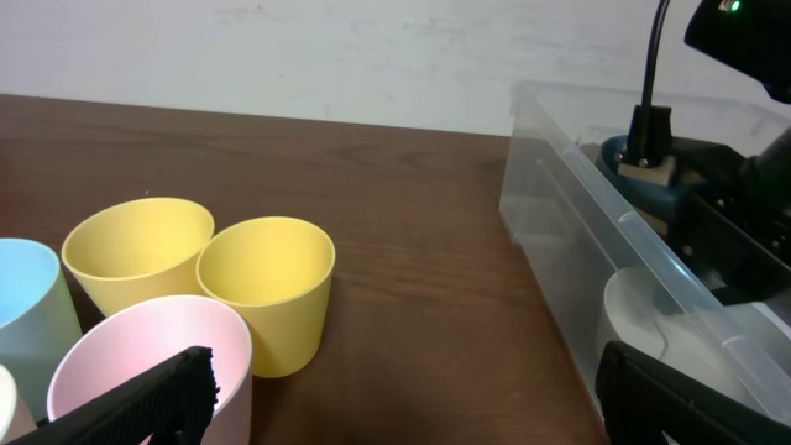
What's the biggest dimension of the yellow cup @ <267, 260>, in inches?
3.7 inches.
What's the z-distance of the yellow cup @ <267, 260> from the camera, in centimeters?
27.4 centimeters.
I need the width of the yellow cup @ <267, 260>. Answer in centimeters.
6.3 centimeters.
